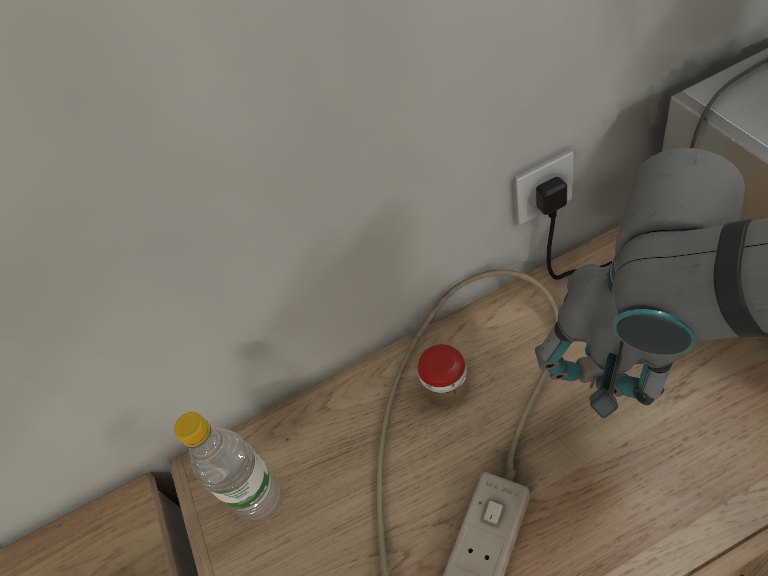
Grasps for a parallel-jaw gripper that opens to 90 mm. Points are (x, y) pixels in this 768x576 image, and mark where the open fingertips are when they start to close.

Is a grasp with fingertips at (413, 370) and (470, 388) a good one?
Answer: Yes

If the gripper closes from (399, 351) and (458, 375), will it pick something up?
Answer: No

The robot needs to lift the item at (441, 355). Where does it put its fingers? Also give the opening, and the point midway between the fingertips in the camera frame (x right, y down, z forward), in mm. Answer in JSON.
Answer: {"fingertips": [[412, 382], [474, 367]], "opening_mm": 83, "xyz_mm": [78, 113, 848]}

